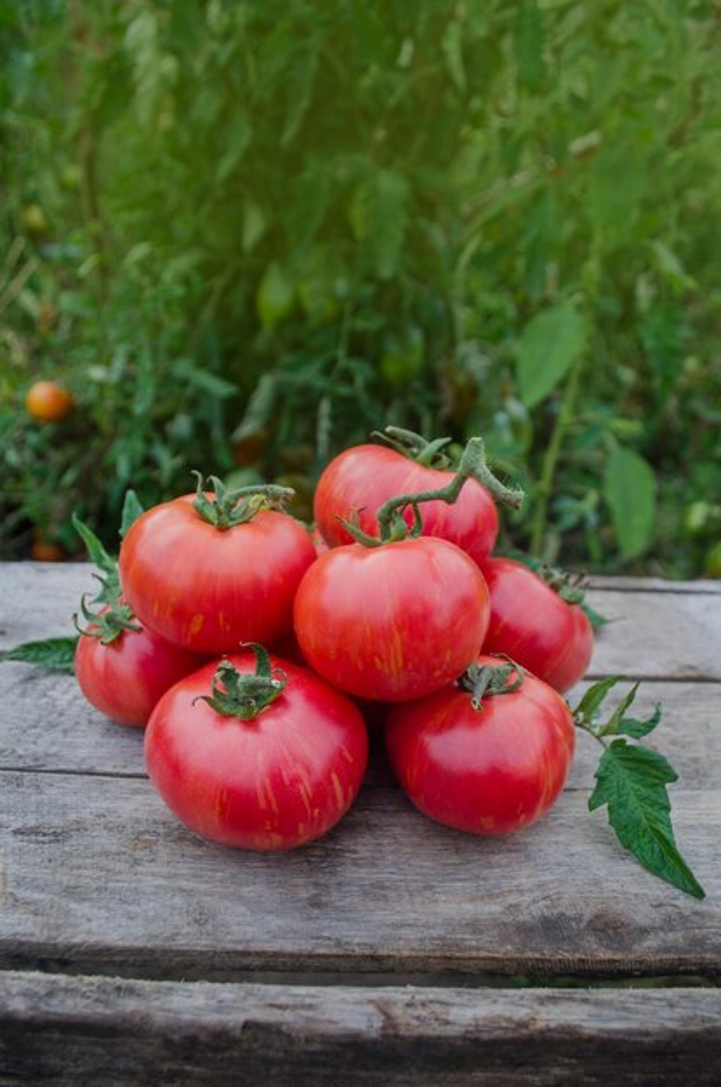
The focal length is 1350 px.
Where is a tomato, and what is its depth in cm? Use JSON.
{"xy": [257, 756], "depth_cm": 45.7}
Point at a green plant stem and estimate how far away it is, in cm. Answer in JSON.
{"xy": [553, 459], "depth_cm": 91.6}
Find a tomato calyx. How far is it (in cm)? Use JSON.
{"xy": [440, 494], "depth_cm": 47.2}
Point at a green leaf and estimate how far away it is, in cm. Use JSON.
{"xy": [643, 810], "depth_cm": 48.6}
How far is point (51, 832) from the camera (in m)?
0.497
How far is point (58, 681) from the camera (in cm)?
60.0
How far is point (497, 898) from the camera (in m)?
0.476
